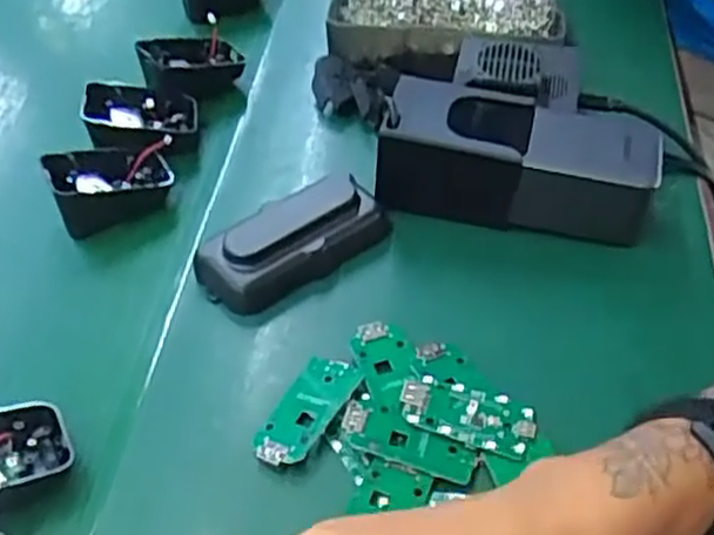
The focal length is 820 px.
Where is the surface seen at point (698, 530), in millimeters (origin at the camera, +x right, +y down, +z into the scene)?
(125, 96, 289)

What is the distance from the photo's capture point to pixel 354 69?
57.0 centimetres

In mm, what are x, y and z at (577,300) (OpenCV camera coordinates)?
(121, 18, 443)

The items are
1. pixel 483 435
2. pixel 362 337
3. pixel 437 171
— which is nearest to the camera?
pixel 483 435

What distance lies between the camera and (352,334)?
0.424 metres

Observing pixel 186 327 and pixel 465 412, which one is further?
pixel 186 327

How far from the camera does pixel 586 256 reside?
46.6cm

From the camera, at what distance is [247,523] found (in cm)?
36.2

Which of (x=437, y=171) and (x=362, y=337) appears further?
(x=437, y=171)

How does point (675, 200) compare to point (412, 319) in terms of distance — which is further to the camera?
point (675, 200)

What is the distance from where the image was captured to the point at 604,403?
0.389 metres

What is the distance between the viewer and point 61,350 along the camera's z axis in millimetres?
448

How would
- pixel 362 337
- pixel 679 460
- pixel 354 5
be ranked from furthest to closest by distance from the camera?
pixel 354 5 → pixel 362 337 → pixel 679 460

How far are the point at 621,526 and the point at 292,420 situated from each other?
0.577 feet

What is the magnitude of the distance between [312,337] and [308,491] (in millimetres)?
85

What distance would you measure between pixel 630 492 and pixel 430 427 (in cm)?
12.6

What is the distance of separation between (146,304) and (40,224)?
110 mm

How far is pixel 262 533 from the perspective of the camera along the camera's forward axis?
0.360 metres

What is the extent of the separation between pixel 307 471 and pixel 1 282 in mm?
234

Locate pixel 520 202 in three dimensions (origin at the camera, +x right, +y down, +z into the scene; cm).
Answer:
(9.3, -3.7, 45.9)

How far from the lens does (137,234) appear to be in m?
0.510

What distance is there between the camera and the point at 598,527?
10.08 inches

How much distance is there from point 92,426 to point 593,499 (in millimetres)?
251
